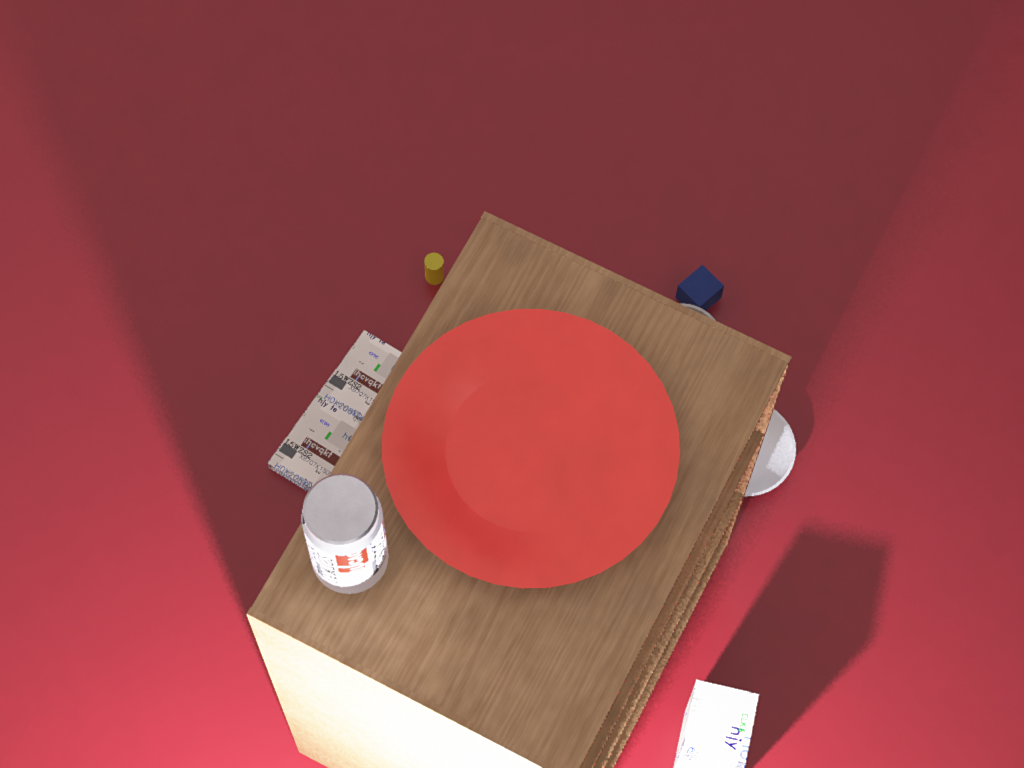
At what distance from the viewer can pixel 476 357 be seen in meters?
1.79

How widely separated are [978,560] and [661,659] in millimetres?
361

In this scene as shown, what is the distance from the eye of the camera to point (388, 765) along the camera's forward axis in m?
2.01

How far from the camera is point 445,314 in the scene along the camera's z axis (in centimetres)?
182.2

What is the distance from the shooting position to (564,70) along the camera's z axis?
98.63 inches

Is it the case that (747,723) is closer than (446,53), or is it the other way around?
(747,723)

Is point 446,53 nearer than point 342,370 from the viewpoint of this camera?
No

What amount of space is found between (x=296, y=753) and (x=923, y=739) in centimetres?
64.9

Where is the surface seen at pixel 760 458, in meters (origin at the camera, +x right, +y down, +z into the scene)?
(0.270, 0.081, 2.321)

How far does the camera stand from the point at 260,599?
172.5 centimetres

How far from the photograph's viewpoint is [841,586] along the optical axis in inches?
89.43

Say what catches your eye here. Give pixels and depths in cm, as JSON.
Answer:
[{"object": "jar", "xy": [345, 533], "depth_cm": 161.2}, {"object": "block", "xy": [700, 289], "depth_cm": 236.4}]

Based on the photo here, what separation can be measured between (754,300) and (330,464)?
511 mm

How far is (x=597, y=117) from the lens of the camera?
2482 mm

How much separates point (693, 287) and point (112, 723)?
2.569 feet

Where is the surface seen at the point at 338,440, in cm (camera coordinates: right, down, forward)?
(-18.8, 6.1, 231.2)

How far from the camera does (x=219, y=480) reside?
2.31 metres

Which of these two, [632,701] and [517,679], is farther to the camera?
[632,701]
